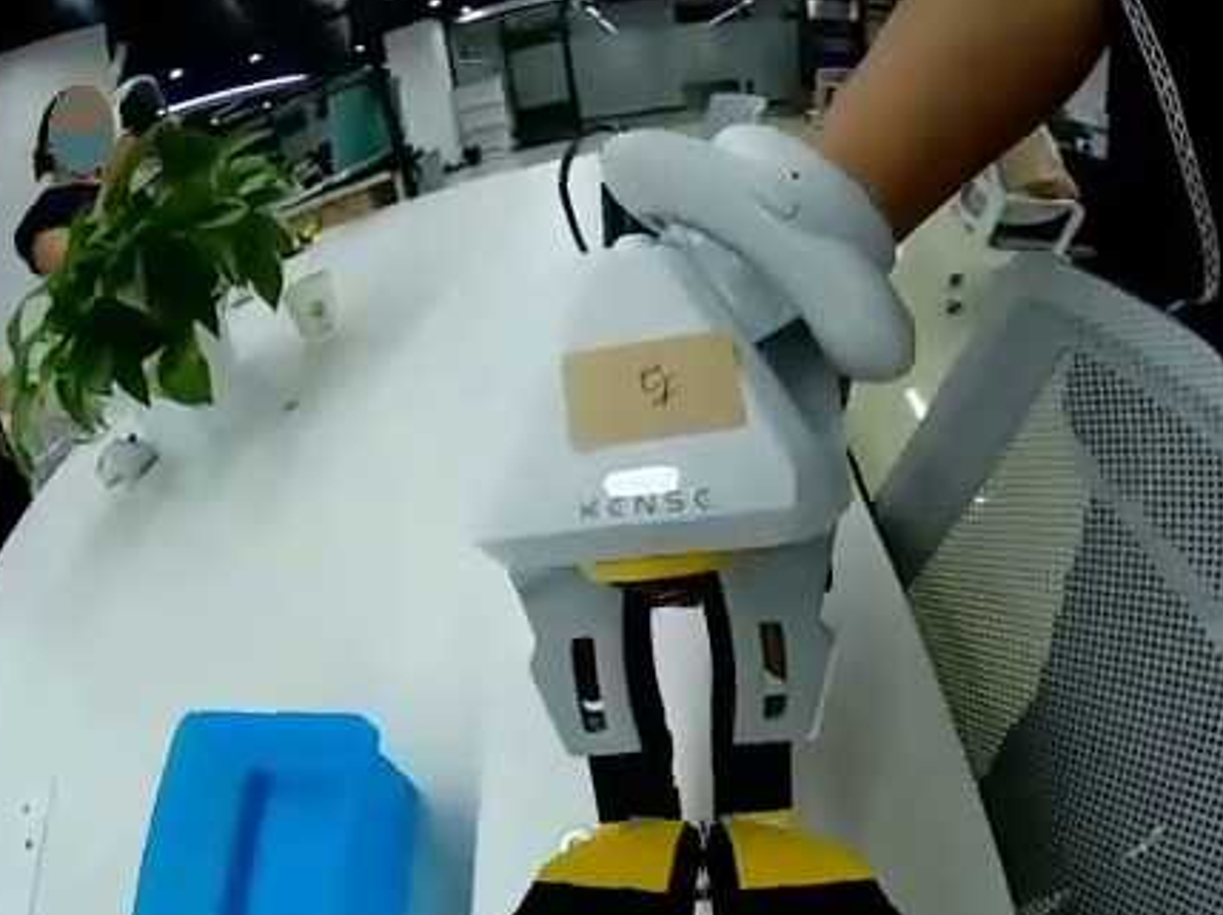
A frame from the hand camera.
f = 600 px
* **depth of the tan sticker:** 8cm
